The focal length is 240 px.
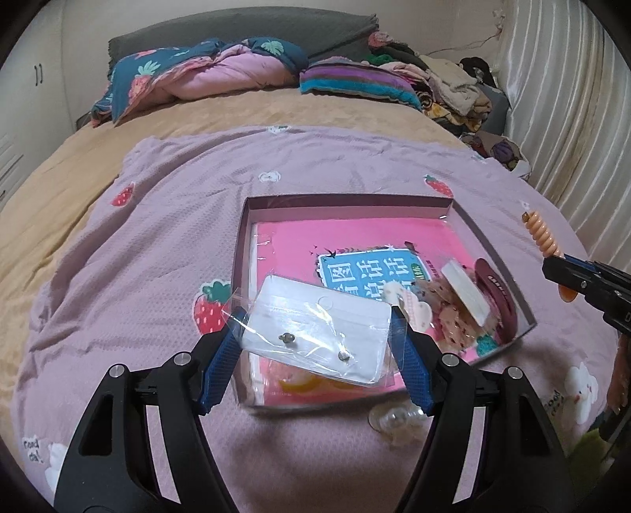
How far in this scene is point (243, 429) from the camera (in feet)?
0.465

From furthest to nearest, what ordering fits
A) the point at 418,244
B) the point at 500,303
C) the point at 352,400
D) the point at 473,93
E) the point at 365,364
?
1. the point at 473,93
2. the point at 418,244
3. the point at 500,303
4. the point at 352,400
5. the point at 365,364

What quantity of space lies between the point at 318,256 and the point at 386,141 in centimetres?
40.8

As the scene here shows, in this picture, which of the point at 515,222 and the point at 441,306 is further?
the point at 515,222

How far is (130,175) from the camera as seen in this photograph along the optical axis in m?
0.335

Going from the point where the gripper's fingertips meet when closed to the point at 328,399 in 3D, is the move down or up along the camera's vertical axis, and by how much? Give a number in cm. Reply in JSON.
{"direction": "down", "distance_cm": 7.4}

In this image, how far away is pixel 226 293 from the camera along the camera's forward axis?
8.73 inches

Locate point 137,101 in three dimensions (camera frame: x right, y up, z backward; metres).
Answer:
(-0.777, 0.660, -0.697)

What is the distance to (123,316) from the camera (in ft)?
0.601

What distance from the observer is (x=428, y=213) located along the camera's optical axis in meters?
0.334

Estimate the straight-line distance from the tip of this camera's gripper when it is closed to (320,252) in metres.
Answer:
0.147

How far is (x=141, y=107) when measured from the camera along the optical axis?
29.61 inches

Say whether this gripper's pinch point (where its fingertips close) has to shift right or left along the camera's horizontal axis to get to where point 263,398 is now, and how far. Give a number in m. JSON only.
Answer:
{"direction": "left", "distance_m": 0.039}

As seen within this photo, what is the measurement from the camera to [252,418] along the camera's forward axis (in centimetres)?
14.8

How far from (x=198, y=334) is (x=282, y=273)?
0.105 m

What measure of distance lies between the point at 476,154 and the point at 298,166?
1.960 ft

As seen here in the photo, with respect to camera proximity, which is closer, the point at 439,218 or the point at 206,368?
the point at 206,368

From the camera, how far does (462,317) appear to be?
0.198 m

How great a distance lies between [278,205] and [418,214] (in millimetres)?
200

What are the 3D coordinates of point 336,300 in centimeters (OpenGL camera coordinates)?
(1.0, -2.3, -11.2)

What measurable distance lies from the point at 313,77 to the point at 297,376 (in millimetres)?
1122

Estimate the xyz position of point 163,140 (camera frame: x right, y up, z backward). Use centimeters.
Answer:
(-34.0, 24.9, -42.7)

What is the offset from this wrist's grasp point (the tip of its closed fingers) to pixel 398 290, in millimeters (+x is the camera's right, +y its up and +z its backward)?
(76, 0, -80)

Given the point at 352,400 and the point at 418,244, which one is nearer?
the point at 352,400

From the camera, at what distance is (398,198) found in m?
0.313

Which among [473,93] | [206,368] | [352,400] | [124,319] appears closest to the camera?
[206,368]

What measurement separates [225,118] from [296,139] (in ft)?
1.065
